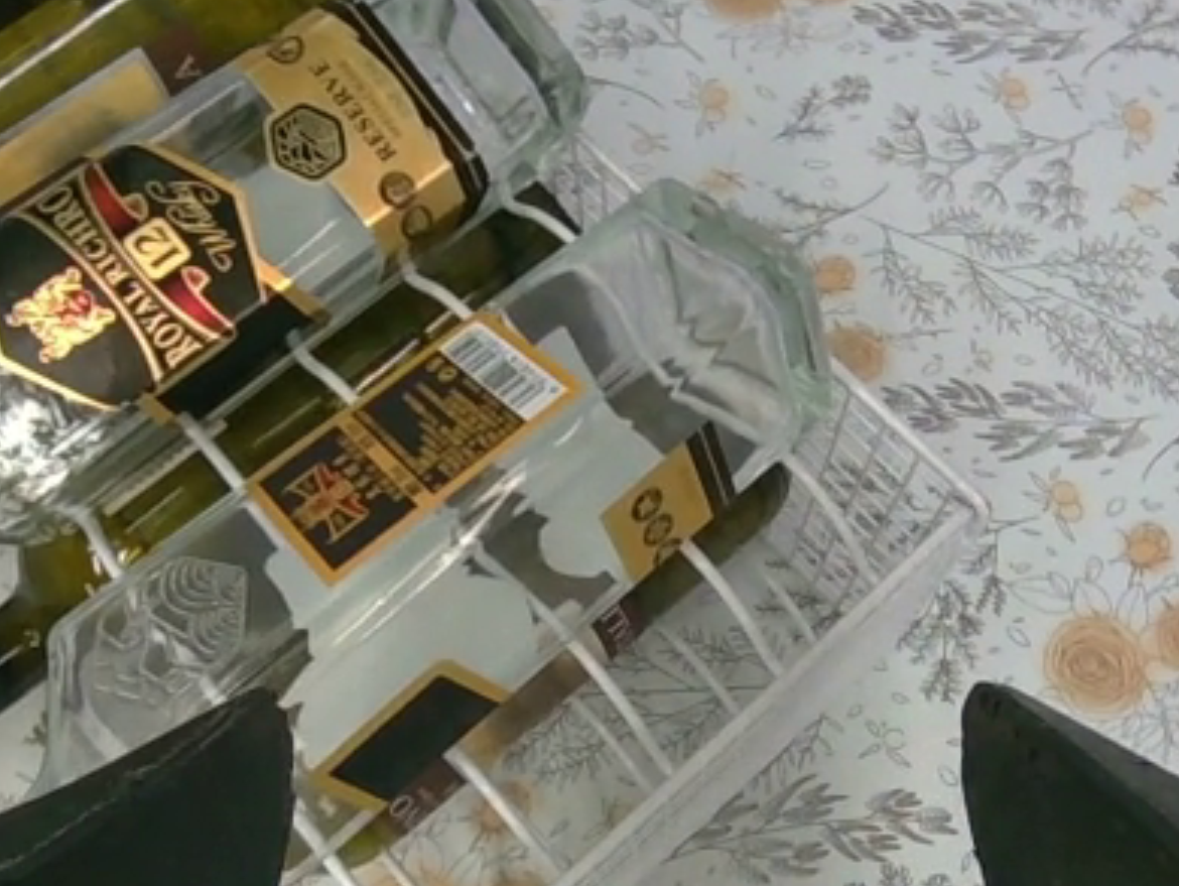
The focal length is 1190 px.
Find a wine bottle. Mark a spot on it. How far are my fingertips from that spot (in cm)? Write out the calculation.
Where the fingertips would meet: at (620, 723), depth: about 14.9 cm
Wine bottle: at (506, 482), depth: about 26.4 cm
Ahead = object depth - fingertip depth = 26.4 - 14.9 = 11.5 cm
Right of the fingertips: about -2.7 cm
Down from the fingertips: about -3.9 cm
Distance = sqrt(ahead^2 + right^2 + down^2) = sqrt(11.5^2 + (-2.7)^2 + (-3.9)^2) = 12.4 cm
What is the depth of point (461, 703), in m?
0.279
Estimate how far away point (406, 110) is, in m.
0.306
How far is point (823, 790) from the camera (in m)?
0.444
